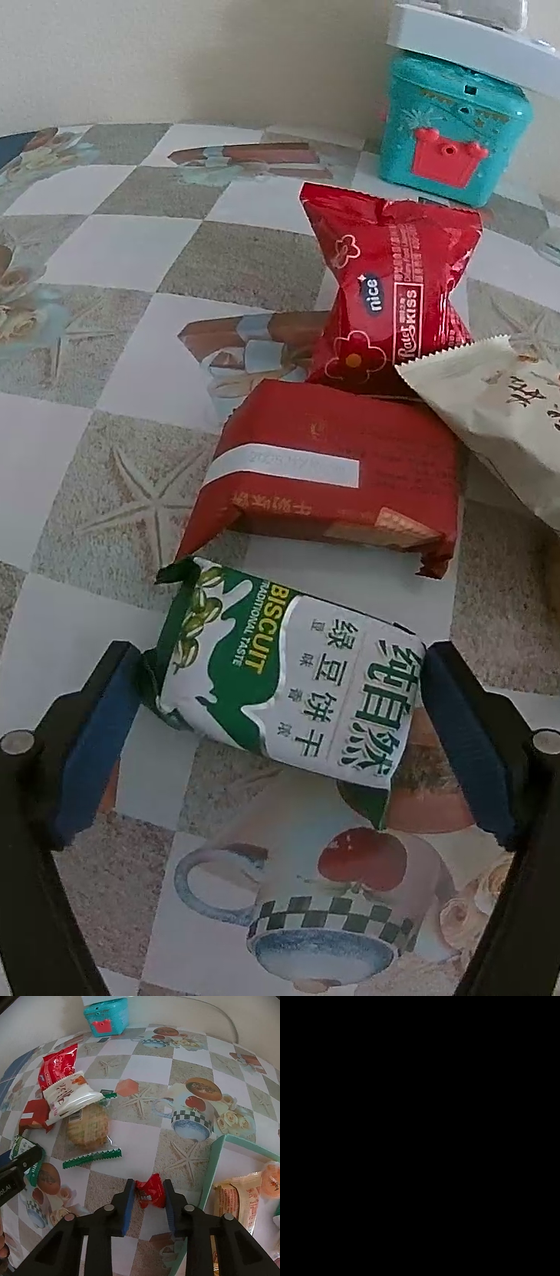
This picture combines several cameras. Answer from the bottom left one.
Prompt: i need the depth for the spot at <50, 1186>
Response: About 132 millimetres

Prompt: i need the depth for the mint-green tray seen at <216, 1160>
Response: About 100 millimetres

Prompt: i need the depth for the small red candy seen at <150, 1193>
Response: About 97 millimetres

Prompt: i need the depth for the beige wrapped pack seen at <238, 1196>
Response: About 79 millimetres

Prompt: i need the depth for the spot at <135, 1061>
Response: About 186 millimetres

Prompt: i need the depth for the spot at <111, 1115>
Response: About 155 millimetres

